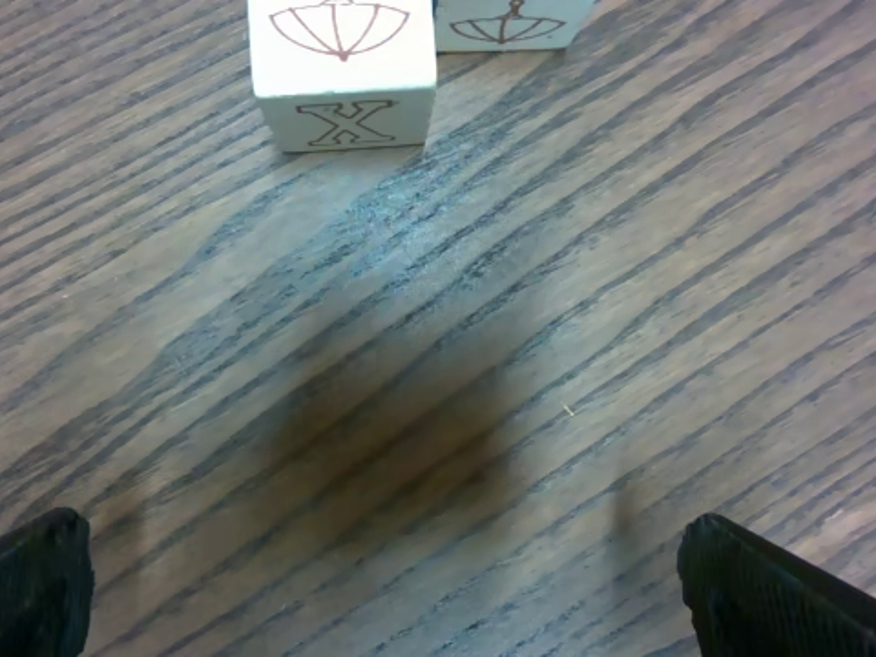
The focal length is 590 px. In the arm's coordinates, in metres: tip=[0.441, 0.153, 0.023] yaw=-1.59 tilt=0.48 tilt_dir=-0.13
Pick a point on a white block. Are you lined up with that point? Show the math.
White block: pixel (342, 52)
Going straight down, the gripper lands at: (392, 502)
Offset right in the picture ≈ -0.010 m
Offset up in the picture ≈ 0.079 m
Picture right, in the arm's axes = (cos(yaw), sin(yaw)) = (cos(-1.59), sin(-1.59)) = (-0.019, -1.000)
Picture up, in the arm's axes = (-sin(yaw), cos(yaw)) = (1.000, -0.019)
Move = offset right × picture right + offset up × picture up = -0.010 × (-0.019, -1.000) + 0.079 × (1.000, -0.019) = (0.079, 0.008) m
Goal = tip + move = (0.441, 0.153) + (0.079, 0.008) = (0.520, 0.161) m
Length of the move = √(0.079² + 0.008²) = 0.079 m
Lined up (within 0.02 m)? 0.079 ≥ 0.02, so no
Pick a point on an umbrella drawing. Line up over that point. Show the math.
Umbrella drawing: pixel (500, 30)
Going straight down, the gripper lands at: (392, 502)
Offset right in the picture ≈ 0.020 m
Offset up in the picture ≈ 0.093 m
Picture right, in the arm's axes = (cos(yaw), sin(yaw)) = (cos(-1.59), sin(-1.59)) = (-0.019, -1.000)
Picture up, in the arm's axes = (-sin(yaw), cos(yaw)) = (1.000, -0.019)
Move = offset right × picture right + offset up × picture up = 0.020 × (-0.019, -1.000) + 0.093 × (1.000, -0.019) = (0.093, -0.022) m
Goal = tip + move = (0.441, 0.153) + (0.093, -0.022) = (0.534, 0.131) m
Length of the move = √(0.093² + (-0.022)²) = 0.096 m
Lined up to begin with (within 0.02 m)? 0.096 ≥ 0.02, so no
